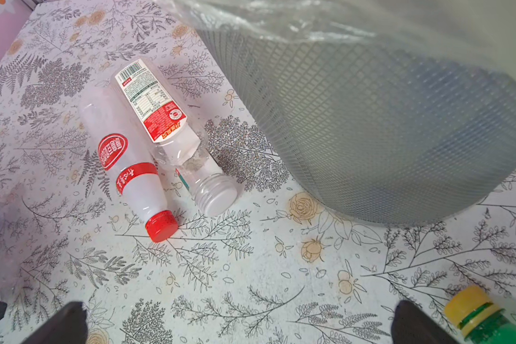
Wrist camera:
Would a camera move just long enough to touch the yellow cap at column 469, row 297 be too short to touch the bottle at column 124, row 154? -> yes
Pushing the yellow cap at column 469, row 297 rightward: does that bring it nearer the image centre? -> no
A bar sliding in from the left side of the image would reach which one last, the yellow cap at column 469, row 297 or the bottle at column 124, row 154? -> the yellow cap
